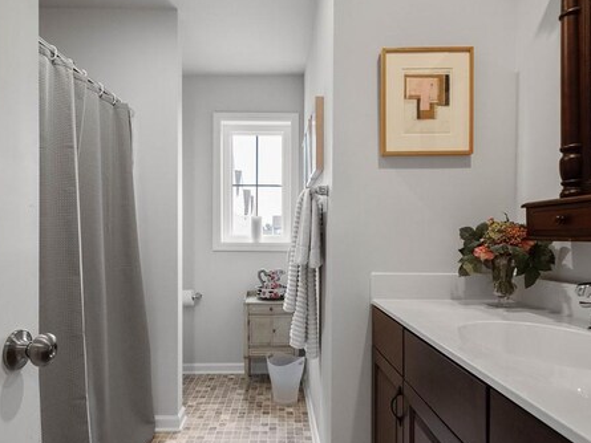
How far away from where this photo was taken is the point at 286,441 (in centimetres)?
217

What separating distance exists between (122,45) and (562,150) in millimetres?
2254

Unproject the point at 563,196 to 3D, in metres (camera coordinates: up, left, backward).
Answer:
(0.07, -0.77, -1.20)

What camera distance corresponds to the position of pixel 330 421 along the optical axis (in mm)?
1571

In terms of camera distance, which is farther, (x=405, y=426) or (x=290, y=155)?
(x=290, y=155)

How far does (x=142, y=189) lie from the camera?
234 cm

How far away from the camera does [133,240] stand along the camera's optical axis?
2.11 m

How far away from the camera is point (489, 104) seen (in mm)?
1653

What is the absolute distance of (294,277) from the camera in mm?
1882

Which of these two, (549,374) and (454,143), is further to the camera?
(454,143)

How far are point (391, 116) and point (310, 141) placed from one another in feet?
2.97

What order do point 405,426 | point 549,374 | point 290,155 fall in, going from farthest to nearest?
1. point 290,155
2. point 405,426
3. point 549,374

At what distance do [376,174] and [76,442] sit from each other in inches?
62.0

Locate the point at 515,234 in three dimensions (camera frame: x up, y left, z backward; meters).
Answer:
(-0.05, -0.75, -1.40)

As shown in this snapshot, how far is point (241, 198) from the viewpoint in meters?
3.45

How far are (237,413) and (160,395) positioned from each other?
0.52 meters

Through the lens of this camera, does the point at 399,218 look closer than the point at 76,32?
Yes

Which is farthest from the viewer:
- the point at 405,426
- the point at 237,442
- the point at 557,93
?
the point at 237,442

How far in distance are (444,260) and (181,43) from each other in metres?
2.24

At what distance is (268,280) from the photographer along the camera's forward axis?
10.4ft

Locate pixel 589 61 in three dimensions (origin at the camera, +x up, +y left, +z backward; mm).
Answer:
(440, -811, -1179)

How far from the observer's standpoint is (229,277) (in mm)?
3307

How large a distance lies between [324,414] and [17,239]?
1511mm
